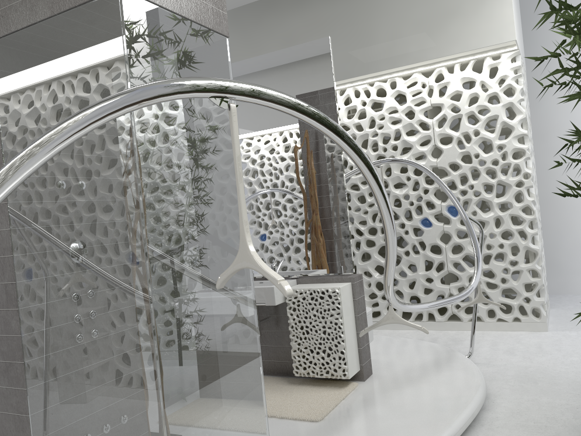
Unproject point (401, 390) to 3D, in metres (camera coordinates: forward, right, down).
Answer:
(3.91, 0.84, 1.30)

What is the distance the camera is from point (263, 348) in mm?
4613

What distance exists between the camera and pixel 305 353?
4.13 m

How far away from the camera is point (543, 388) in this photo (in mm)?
4050

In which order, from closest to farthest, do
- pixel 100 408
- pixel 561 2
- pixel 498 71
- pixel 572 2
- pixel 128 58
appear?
pixel 128 58 < pixel 100 408 < pixel 561 2 < pixel 498 71 < pixel 572 2

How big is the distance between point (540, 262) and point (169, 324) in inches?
193

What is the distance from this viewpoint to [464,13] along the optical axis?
556 centimetres

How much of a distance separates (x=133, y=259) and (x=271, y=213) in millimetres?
2520

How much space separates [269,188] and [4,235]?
7.99ft

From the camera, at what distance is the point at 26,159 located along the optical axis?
51.4 inches

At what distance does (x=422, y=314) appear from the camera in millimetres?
6366

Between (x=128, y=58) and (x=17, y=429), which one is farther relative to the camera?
(x=17, y=429)

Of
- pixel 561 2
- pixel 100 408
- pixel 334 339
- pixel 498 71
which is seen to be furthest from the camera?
pixel 498 71

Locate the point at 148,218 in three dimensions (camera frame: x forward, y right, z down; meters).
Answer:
(2.18, -0.60, 0.00)

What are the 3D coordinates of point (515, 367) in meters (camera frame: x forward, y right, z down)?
(4.62, 2.00, 1.33)

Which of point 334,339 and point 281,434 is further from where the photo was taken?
point 334,339

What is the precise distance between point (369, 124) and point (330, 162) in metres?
2.40

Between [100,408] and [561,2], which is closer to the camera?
[100,408]

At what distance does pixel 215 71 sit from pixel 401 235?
4.22 m

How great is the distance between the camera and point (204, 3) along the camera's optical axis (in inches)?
105

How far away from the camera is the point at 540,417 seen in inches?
140

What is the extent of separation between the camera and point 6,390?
2.64 m

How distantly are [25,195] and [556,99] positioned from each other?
7.39m
